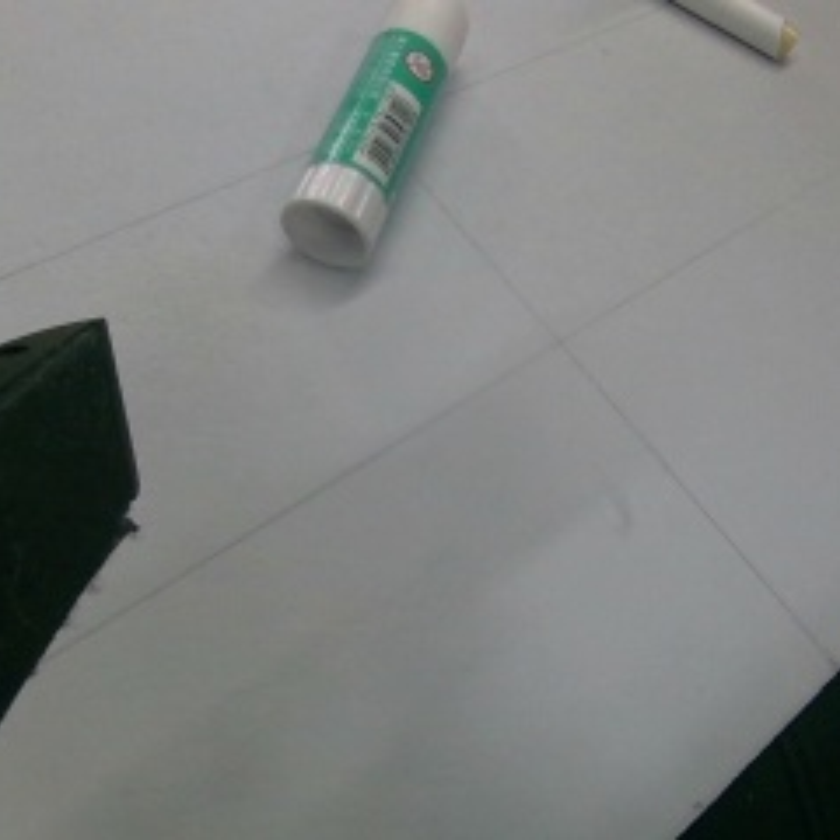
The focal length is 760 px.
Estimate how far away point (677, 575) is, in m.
0.19
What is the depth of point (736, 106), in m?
0.27
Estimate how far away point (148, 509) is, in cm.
17.3
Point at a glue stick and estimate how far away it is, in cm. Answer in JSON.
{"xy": [334, 215], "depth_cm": 19.2}
